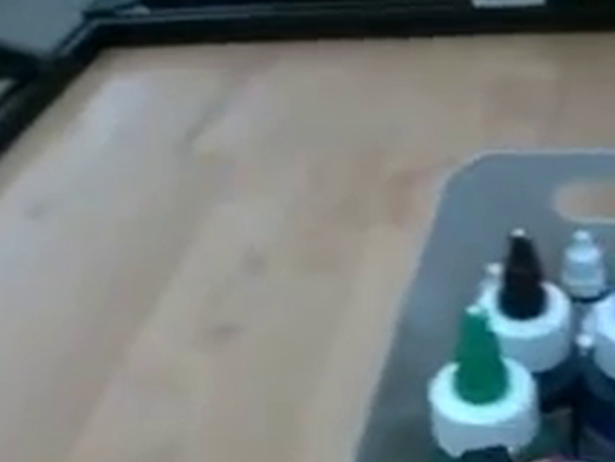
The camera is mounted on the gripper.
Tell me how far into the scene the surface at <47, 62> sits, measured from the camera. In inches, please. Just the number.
27.7

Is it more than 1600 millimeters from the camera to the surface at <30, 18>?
Yes

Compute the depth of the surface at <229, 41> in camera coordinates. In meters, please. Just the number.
0.728

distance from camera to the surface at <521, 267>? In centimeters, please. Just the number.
25.8

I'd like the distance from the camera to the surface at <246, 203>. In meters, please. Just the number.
0.537

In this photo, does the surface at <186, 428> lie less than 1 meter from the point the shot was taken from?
Yes

